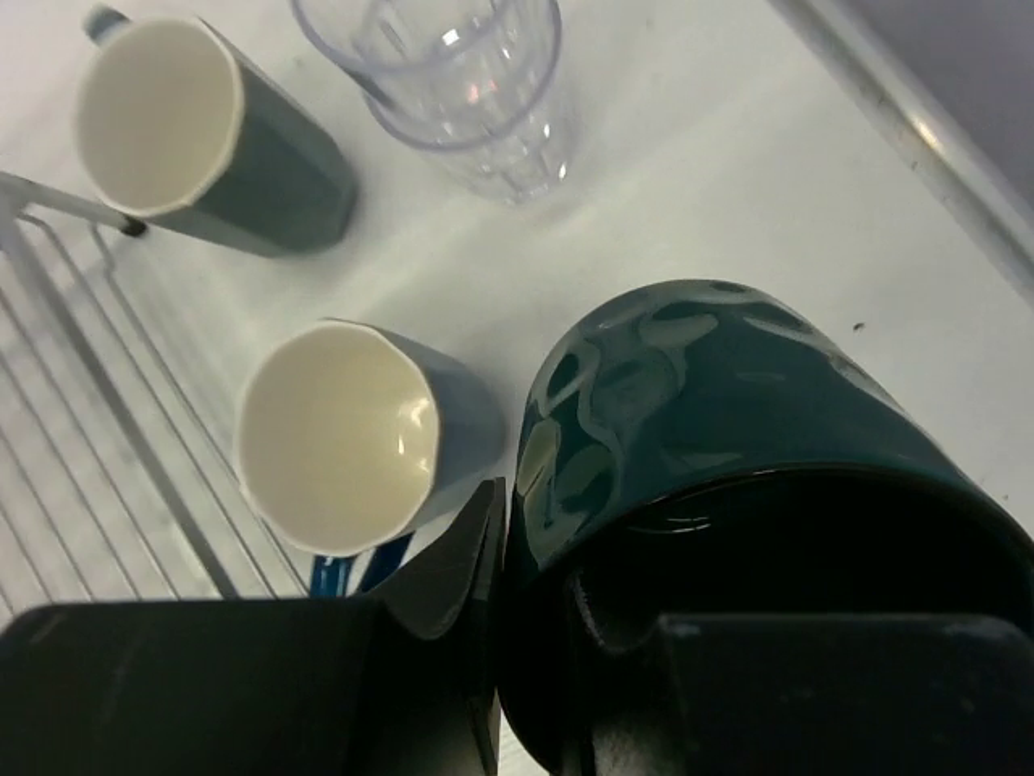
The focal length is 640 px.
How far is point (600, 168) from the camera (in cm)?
31.6
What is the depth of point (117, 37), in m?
0.254
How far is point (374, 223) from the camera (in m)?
0.344
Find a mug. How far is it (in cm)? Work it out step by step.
Location: (191, 144)
Edges: (184, 231), (238, 52)
Span in the image = √((238 − 184)² + (231 − 52)²) = 187 px
Actual span ≈ 7.4 cm
Distance from the camera = focal length × actual span ÷ span in the image = 640 × 7.4 ÷ 187 = 25.3 cm
